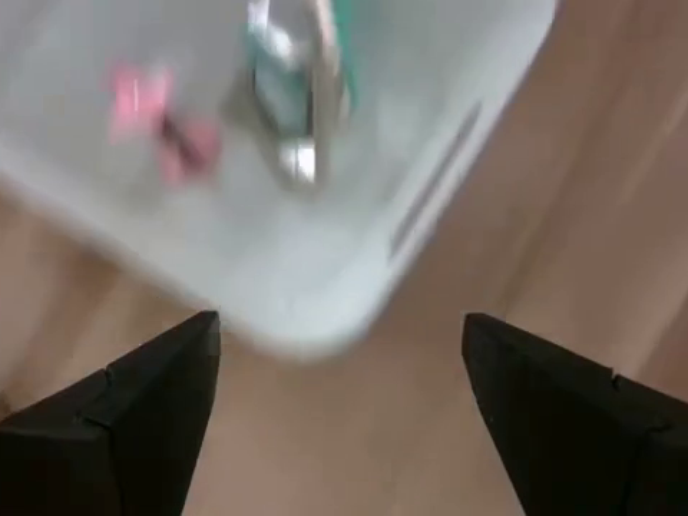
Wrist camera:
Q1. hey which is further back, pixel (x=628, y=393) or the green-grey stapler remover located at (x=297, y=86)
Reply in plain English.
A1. Looks like the green-grey stapler remover located at (x=297, y=86).

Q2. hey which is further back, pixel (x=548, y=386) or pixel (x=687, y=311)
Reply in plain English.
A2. Looks like pixel (x=687, y=311).

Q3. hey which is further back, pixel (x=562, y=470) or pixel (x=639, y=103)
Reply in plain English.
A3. Looks like pixel (x=639, y=103).

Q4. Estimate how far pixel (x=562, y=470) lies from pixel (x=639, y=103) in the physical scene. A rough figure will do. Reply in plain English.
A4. They're about 21 centimeters apart.

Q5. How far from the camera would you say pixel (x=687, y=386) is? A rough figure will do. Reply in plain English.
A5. 22 centimeters from the camera.

